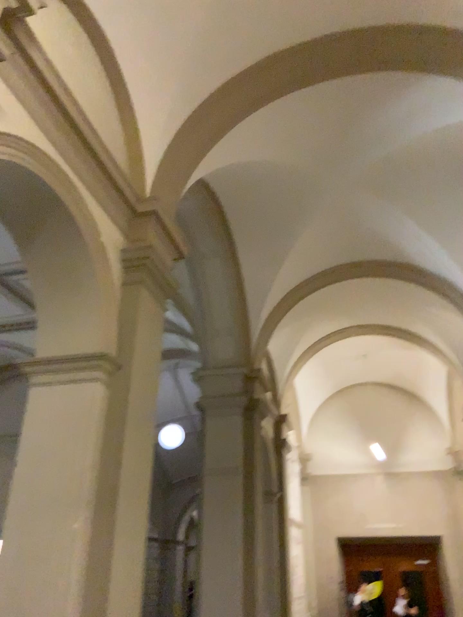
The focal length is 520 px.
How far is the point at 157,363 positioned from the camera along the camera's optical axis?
176 inches

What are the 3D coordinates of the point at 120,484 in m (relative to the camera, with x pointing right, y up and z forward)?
(-0.81, -1.29, 3.75)

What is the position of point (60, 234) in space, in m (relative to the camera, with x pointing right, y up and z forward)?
(-1.29, 0.55, 3.86)

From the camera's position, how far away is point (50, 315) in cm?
409

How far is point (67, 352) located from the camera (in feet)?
13.2

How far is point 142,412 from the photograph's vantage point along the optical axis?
409 cm

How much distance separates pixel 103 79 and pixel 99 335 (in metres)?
2.29

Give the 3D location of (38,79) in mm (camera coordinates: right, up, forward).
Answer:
(-1250, 1466, 3334)

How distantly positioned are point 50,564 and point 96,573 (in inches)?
12.1

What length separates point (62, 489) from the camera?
350cm

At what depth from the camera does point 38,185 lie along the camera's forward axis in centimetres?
345

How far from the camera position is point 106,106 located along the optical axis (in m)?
4.55

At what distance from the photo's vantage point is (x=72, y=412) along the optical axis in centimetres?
376

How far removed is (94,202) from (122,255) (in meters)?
0.50

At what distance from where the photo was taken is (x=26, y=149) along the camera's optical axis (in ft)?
10.7
